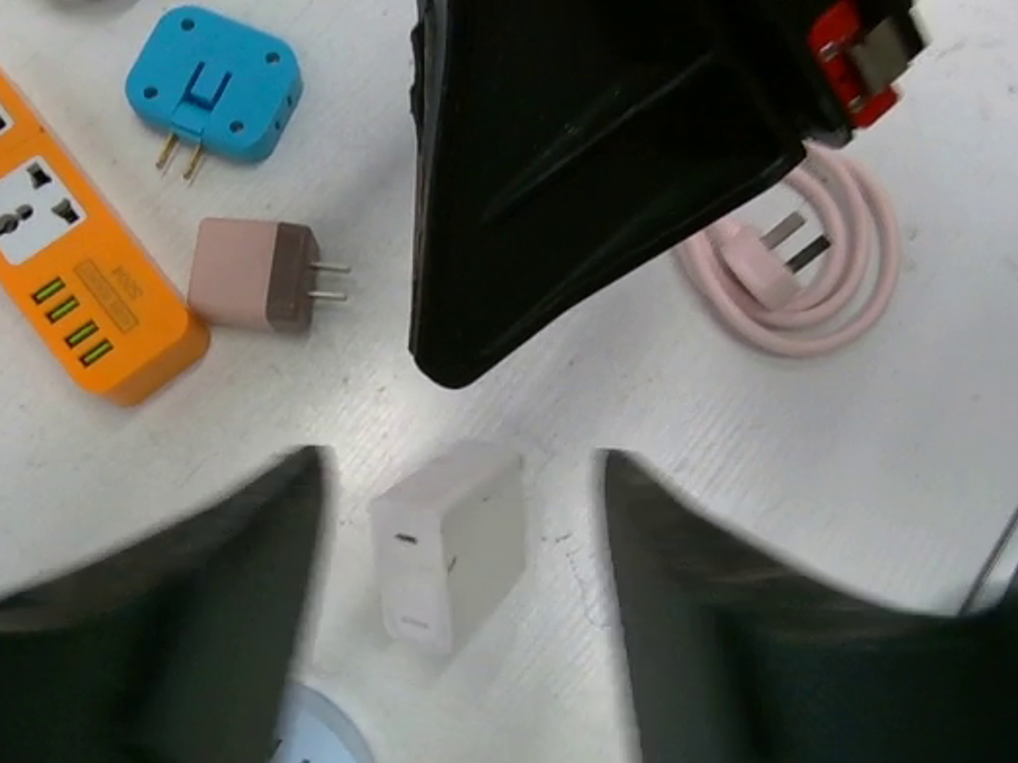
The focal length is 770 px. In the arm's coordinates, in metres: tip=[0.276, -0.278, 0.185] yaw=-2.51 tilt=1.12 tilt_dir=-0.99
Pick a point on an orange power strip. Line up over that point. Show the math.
Orange power strip: at (63, 255)
Going straight down, the gripper lands at: (439, 516)
Error right in the picture ≈ -0.147 m
Error up in the picture ≈ 0.096 m
Picture right, in the arm's axes = (cos(yaw), sin(yaw)) = (cos(-2.51), sin(-2.51)) = (-0.807, -0.590)
Picture up, in the arm's axes = (-sin(yaw), cos(yaw)) = (0.590, -0.807)
Move = error right × picture right + error up × picture up = -0.147 × (-0.807, -0.590) + 0.096 × (0.590, -0.807) = (0.175, 0.009) m
Target = tip + move = (0.276, -0.278) + (0.175, 0.009) = (0.451, -0.269) m
Length of the move = √(0.175² + 0.009²) = 0.175 m
Lined up before the move (within 0.02 m)? 0.175 ≥ 0.02, so no
